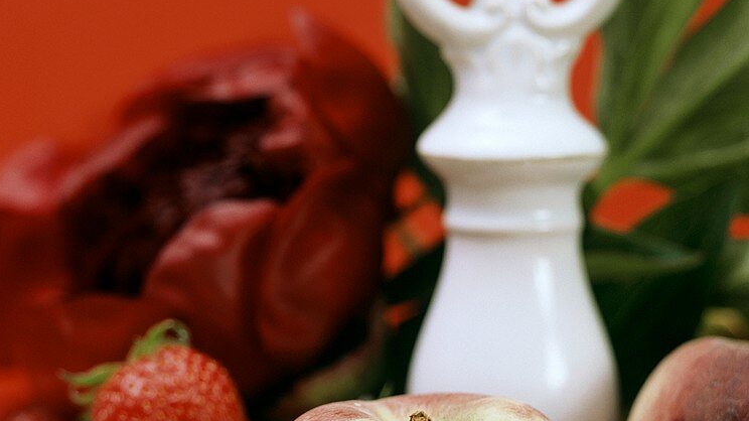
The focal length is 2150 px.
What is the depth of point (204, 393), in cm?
42.5
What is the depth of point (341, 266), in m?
0.469
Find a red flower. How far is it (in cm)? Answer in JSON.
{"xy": [195, 220], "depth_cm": 46.3}
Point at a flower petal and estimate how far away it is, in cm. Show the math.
Location: (320, 266)
Edge pixels: (285, 366), (353, 166)
Span in the image = √((353 - 285)² + (366 - 166)²) = 211 px
Actual span ≈ 4.6 cm
Depth = focal length × actual span / span in the image = 2150 × 4.6 / 211 = 46.9 cm
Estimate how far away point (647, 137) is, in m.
0.484
